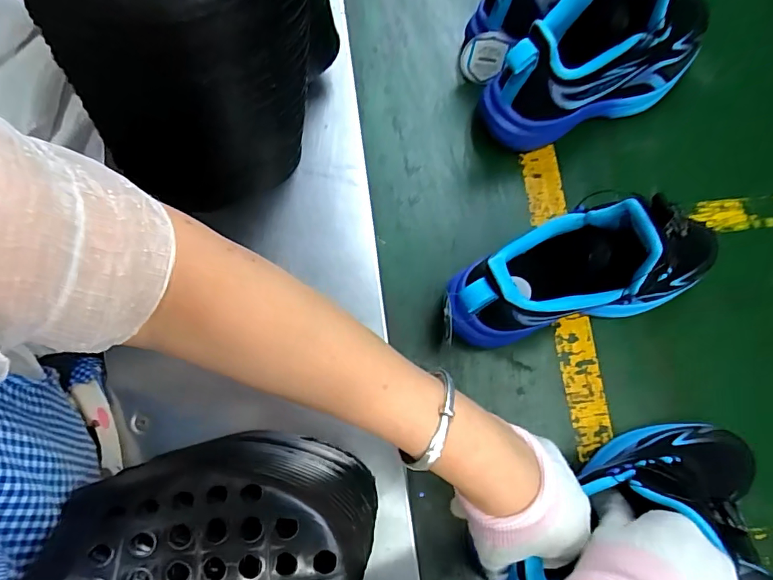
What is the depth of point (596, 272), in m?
0.333
